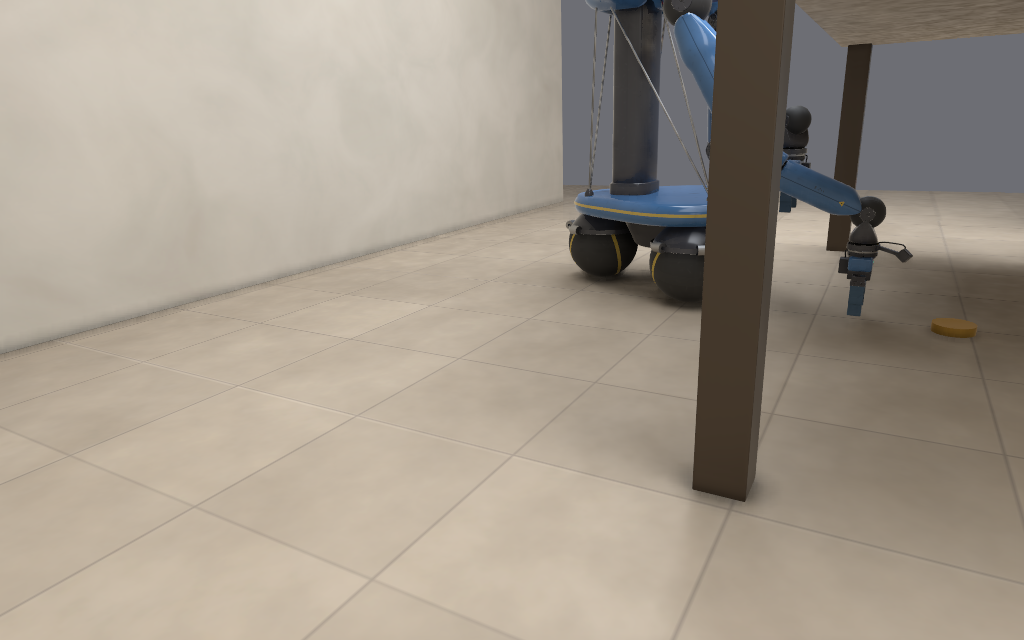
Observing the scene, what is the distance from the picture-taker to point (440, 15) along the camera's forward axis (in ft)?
9.243

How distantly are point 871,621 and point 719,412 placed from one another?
0.276m

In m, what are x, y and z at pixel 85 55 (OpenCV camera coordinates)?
(-1.070, -0.663, 1.627)

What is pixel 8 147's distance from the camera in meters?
1.510

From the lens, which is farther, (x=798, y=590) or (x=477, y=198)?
(x=477, y=198)

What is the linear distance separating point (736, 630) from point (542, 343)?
89.6 centimetres

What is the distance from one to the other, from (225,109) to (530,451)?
1.577 meters

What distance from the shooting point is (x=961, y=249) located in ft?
7.563

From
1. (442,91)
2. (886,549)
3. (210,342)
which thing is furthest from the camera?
(442,91)

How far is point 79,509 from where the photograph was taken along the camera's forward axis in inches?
35.00

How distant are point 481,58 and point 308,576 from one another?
2845 mm

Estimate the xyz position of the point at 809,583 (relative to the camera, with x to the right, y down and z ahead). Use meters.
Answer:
(0.321, 0.284, 0.700)

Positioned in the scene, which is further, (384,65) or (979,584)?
(384,65)

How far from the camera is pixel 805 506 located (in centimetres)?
83.7

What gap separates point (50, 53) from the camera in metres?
1.561

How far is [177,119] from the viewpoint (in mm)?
1853

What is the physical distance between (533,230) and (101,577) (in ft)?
8.076

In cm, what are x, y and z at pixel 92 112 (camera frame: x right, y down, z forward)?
(-107.1, -53.0, 165.7)

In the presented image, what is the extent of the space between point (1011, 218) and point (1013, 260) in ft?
3.327

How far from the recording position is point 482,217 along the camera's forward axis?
329.6cm

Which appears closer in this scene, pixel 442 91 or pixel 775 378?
pixel 775 378

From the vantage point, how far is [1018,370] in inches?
48.83

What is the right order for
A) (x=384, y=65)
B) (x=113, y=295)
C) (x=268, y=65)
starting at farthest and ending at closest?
(x=384, y=65), (x=268, y=65), (x=113, y=295)
